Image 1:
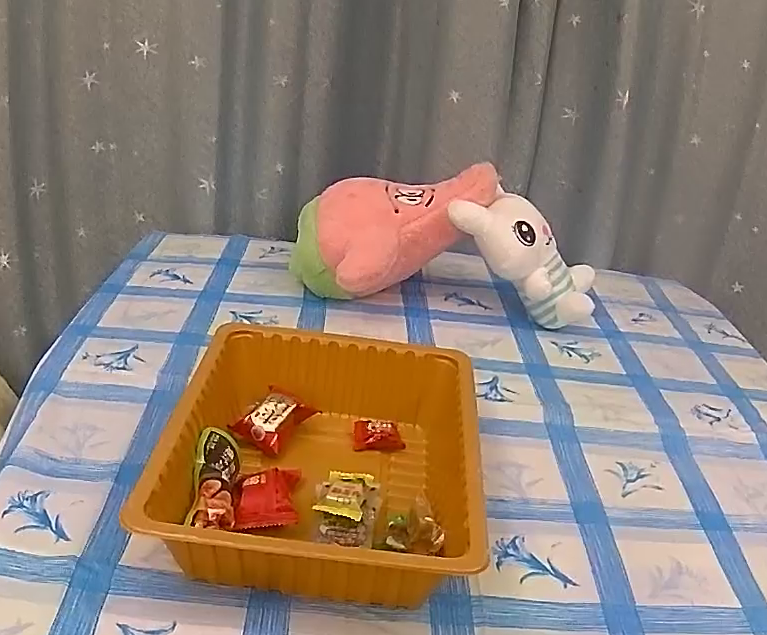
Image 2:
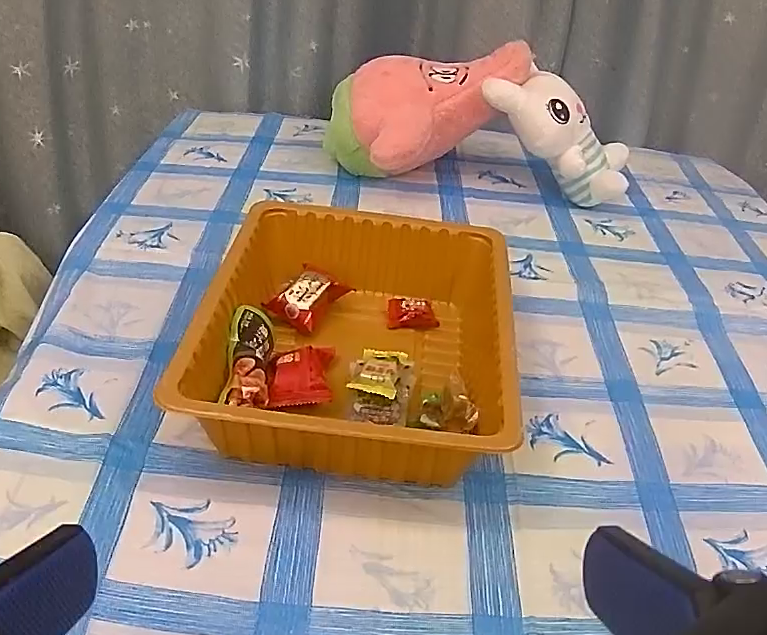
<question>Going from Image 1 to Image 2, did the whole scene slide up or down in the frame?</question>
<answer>up</answer>
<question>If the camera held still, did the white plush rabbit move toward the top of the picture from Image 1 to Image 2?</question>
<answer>yes</answer>
